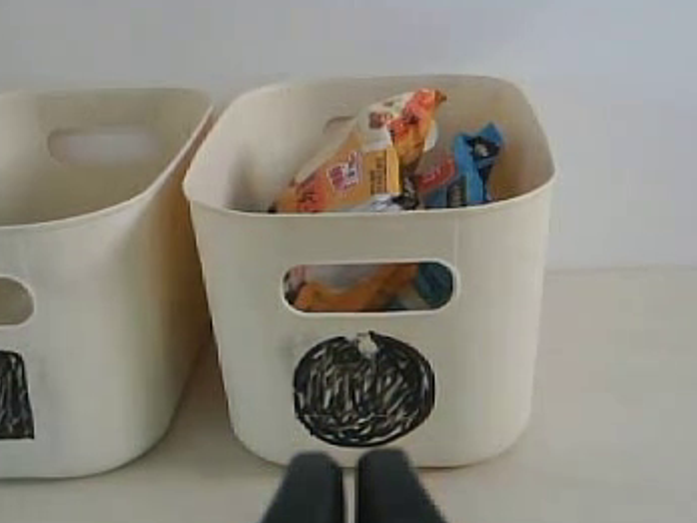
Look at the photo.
depth at pixel (215, 71) (cm): 64.4
d(pixel (271, 103), pixel (215, 71)) (cm): 5.0
pixel (557, 29) distance from viewpoint (cm): 61.4
